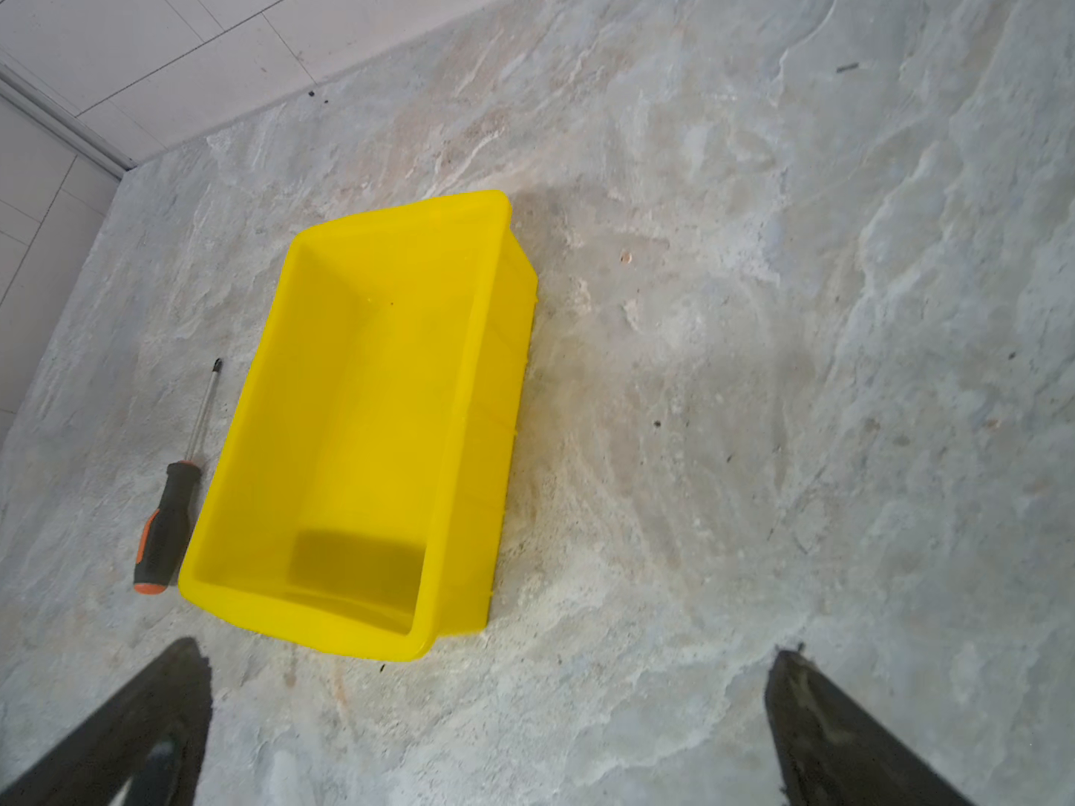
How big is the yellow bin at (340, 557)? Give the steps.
Actual size: about 25.2 cm
Edge pixels: (324, 651), (394, 208)
Size in pixels = sqrt((394 - 324)^2 + (651 - 208)^2) = 448 px
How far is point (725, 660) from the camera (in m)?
0.231
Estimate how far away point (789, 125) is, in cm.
31.5
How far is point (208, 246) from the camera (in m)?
0.572
